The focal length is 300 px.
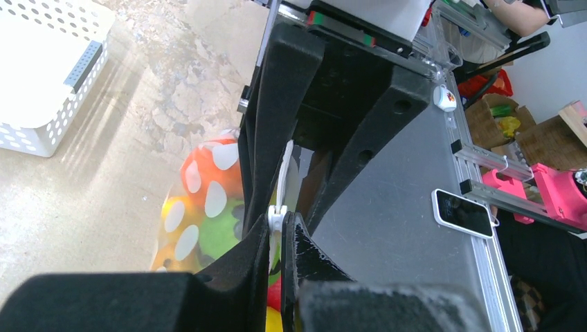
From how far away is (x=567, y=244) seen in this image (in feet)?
2.611

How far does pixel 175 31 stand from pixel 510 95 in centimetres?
299.5

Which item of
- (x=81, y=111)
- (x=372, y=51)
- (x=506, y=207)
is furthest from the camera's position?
(x=506, y=207)

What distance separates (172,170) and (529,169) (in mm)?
891

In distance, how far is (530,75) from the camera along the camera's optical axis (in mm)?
2564

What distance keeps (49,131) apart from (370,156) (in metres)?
0.365

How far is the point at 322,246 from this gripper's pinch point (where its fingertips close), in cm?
33.2

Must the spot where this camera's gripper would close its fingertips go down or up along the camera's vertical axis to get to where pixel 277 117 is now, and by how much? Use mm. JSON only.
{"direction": "up", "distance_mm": 48}

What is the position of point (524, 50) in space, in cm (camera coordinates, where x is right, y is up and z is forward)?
(108.4, 56.4, 140.8)

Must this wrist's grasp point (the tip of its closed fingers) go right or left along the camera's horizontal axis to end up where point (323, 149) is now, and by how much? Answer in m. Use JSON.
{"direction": "right", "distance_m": 0.023}

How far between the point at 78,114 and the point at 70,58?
98mm

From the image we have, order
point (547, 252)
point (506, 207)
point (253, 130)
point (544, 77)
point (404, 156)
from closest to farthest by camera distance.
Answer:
point (253, 130) < point (404, 156) < point (506, 207) < point (547, 252) < point (544, 77)

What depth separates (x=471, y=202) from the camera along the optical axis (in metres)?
0.647

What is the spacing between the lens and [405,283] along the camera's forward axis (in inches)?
19.51

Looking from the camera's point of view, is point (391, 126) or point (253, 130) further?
point (253, 130)

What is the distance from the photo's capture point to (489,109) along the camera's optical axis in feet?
7.293

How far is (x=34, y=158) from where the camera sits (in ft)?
1.173

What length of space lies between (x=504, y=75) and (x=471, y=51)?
1842 millimetres

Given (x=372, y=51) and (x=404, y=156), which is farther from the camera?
(x=404, y=156)

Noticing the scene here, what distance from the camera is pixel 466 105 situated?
2.507 metres

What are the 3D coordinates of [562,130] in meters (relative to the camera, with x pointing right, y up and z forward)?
(1.623, 0.235, 1.804)

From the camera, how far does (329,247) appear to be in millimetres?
466

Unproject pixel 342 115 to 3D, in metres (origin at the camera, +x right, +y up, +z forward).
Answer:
(0.025, 0.029, 0.164)

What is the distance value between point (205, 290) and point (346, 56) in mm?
114

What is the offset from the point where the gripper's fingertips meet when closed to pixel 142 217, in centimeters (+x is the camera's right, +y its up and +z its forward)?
(-19.1, -3.9, 23.1)

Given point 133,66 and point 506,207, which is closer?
point 133,66

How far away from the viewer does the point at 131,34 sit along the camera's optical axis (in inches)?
19.70
